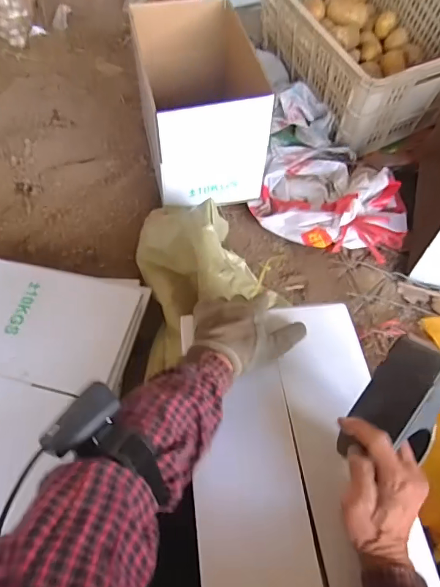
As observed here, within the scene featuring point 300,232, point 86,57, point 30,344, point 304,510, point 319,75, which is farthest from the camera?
point 86,57

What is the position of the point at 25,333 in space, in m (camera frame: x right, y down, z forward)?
(-0.370, 0.075, 0.820)

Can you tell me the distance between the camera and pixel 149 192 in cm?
111.5

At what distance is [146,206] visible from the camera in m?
1.09

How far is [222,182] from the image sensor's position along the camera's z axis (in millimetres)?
1032

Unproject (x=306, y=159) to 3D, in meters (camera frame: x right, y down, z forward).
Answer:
(0.230, -0.355, 1.169)

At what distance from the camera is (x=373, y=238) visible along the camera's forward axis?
1012 millimetres

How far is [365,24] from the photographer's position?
50.47 inches

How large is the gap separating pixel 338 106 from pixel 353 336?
0.76 metres

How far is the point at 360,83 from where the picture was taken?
1.00 m

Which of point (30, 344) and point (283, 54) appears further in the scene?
point (283, 54)

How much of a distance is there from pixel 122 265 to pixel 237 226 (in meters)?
0.32

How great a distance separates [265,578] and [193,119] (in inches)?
31.43

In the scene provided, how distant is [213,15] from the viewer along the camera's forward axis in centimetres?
107.8

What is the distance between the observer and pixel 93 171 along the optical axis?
1163 millimetres

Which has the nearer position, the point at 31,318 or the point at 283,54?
the point at 31,318

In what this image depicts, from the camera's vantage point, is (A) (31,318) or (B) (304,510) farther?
(A) (31,318)

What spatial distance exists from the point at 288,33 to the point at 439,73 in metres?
0.40

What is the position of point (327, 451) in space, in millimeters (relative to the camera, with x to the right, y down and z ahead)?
(129, 190, 522)

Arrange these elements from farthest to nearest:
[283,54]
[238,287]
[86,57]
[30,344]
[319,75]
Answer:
[86,57] → [283,54] → [319,75] → [238,287] → [30,344]

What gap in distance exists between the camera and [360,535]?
16.08 inches

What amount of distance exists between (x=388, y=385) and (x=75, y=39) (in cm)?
153.6

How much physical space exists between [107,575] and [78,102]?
131.4 cm
